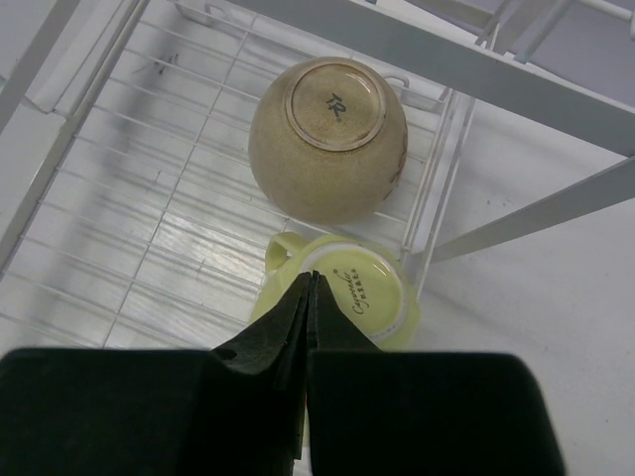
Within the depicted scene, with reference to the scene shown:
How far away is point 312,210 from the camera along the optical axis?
10.09 inches

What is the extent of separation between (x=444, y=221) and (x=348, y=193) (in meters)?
0.128

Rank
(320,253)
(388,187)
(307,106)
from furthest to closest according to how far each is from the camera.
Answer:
(388,187) → (307,106) → (320,253)

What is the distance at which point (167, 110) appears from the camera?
0.339 metres

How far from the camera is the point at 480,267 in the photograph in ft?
1.078

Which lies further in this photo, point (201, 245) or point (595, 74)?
point (595, 74)

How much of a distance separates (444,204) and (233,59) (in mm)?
242

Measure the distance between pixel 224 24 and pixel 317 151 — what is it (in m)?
0.219

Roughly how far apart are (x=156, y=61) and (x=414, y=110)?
236 mm

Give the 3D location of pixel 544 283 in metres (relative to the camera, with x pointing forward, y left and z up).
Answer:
(0.329, -0.186, -0.040)

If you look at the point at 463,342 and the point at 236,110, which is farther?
the point at 236,110

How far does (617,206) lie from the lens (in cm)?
35.0

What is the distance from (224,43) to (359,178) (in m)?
0.218

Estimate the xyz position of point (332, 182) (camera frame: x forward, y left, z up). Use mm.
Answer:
(235, -5, 32)

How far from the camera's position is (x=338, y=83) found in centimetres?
23.6

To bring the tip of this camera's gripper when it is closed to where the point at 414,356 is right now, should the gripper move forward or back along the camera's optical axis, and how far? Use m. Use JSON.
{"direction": "back", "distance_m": 0.115}

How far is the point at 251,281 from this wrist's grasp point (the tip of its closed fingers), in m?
0.173

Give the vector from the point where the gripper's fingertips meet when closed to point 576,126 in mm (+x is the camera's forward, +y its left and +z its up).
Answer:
(-49, -71, 47)

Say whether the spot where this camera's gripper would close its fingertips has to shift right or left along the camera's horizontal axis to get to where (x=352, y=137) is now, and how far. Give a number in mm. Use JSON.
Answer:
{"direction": "right", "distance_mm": 21}

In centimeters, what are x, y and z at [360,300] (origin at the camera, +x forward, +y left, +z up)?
(14.6, -1.3, -2.4)

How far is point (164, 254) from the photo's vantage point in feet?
1.027

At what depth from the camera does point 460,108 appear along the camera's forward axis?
0.287m

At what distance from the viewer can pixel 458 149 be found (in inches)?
9.26

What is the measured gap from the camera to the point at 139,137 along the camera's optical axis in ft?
1.089

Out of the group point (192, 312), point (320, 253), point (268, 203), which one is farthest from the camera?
point (268, 203)

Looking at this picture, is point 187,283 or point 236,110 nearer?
point 187,283

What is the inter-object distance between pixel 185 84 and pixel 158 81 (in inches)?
0.93
